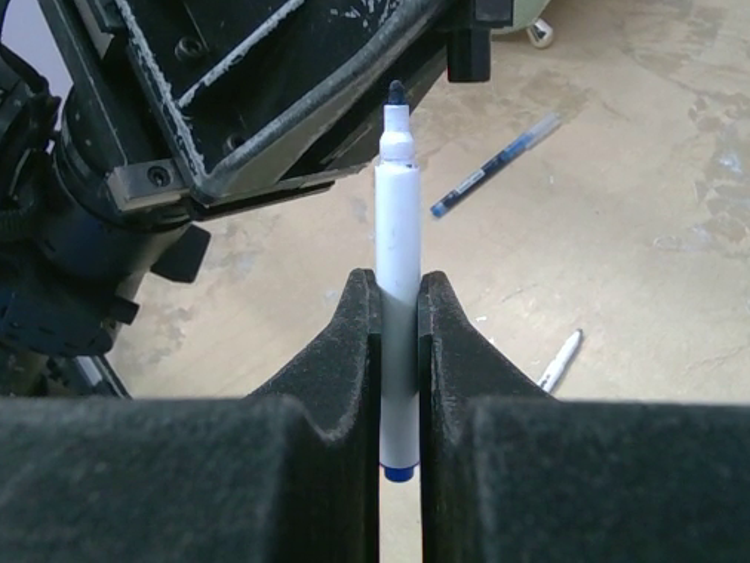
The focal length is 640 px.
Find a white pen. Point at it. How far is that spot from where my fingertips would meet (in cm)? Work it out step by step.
Where the fingertips would meet: pixel (402, 284), depth ≈ 15.0 cm
White pen: pixel (399, 211), depth ≈ 12.3 cm
Forward = object depth - fingertip depth = 12.3 - 15.0 = -2.7 cm
Right of the fingertips ≈ 0.0 cm
Down from the fingertips ≈ -1.7 cm
Straight-line distance = sqrt(forward^2 + right^2 + down^2) = sqrt((-2.7)^2 + 0.0^2 + (-1.7)^2) = 3.2 cm
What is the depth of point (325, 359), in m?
0.09
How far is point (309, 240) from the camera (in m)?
0.60
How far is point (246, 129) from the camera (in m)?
0.16
